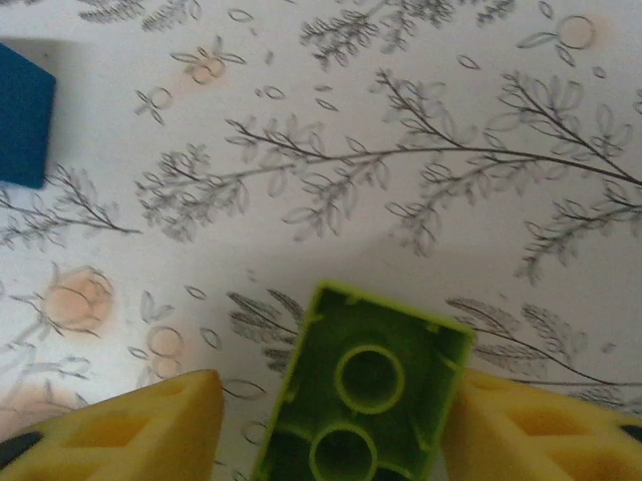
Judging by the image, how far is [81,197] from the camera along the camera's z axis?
0.10 m

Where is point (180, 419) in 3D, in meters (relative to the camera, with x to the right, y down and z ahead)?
(-0.026, 0.033, 0.071)

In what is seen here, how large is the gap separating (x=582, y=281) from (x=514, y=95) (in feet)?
0.16

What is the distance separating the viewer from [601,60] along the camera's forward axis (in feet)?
0.32

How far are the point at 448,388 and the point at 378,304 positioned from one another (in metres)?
0.02

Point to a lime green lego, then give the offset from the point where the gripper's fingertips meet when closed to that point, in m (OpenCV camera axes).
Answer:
[366,401], offset (0.007, -0.004, -0.016)

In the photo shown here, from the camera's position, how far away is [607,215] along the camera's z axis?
0.09 meters

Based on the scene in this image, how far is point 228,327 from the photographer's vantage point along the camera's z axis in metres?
0.10

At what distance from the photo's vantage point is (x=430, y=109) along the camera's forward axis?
9.9cm

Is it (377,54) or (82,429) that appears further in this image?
(377,54)

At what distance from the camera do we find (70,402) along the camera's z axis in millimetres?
101

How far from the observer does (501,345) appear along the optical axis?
0.308 ft

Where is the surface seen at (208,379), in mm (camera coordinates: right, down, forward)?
(-26, 31, 87)

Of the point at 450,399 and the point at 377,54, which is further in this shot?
the point at 377,54

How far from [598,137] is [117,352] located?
0.13 metres

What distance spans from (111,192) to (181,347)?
45mm

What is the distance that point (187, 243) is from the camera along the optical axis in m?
0.10

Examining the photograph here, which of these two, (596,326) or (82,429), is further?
(596,326)
